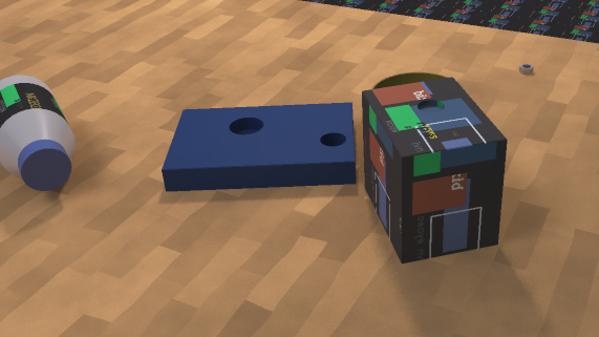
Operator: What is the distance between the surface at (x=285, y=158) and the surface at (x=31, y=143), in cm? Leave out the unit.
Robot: 15.8
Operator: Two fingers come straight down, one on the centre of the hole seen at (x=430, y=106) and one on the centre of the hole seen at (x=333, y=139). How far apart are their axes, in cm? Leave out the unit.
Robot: 8.0
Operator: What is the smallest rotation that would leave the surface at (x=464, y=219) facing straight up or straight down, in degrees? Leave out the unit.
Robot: 90
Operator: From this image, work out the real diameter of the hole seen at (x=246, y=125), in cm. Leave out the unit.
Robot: 2.4
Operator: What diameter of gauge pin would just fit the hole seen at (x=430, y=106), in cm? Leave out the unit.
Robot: 1.5
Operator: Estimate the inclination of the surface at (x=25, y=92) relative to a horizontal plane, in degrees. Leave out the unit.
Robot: 11
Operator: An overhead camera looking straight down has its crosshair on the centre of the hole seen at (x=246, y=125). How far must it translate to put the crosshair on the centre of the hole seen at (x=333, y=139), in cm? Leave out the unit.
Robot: 6.4
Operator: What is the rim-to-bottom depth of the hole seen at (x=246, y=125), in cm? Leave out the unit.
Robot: 1.0
